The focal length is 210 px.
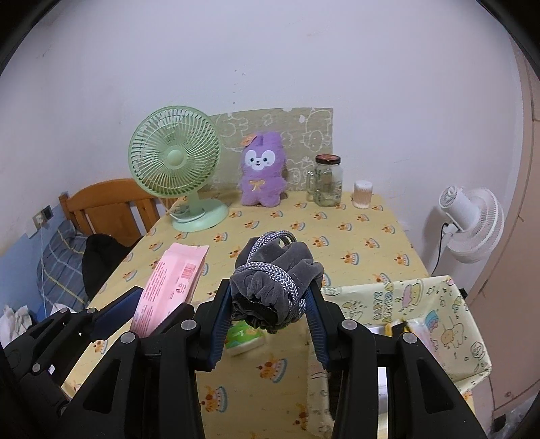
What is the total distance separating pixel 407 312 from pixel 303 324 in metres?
0.152

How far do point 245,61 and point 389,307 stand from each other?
0.692m

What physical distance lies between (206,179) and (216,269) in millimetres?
217

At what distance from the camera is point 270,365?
23.2 cm

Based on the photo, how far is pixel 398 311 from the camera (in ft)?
0.721

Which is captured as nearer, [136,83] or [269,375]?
[269,375]

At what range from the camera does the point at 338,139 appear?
57.8cm

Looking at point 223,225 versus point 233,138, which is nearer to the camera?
point 223,225

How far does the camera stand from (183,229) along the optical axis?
531 mm

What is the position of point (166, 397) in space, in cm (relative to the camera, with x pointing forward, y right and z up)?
(4.0, -2.9, -4.7)

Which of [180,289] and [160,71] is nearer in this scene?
[180,289]

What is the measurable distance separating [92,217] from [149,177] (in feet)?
2.781

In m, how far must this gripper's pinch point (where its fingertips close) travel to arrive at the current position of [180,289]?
0.063

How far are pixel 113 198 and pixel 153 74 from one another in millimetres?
566

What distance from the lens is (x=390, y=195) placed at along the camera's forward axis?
646 mm

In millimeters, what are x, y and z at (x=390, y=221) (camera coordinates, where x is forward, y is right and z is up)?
(492, 327, 31)

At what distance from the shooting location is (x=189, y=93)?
0.529 m

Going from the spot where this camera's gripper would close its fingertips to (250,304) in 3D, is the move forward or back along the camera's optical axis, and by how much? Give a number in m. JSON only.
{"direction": "back", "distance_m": 0.034}

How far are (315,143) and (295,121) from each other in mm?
93

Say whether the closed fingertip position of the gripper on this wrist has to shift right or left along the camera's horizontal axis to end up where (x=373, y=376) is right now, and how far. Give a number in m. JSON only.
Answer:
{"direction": "right", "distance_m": 0.031}

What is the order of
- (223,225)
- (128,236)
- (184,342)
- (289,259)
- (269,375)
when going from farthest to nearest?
1. (128,236)
2. (223,225)
3. (269,375)
4. (289,259)
5. (184,342)

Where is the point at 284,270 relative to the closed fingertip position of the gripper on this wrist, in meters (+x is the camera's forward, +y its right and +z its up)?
(-0.029, 0.007, 0.018)

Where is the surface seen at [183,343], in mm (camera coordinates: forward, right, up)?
(64, -31, -41)

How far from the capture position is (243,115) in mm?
569

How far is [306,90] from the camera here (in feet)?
1.657

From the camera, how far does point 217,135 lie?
41.6 centimetres

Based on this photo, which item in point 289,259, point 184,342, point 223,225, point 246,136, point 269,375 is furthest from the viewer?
point 246,136
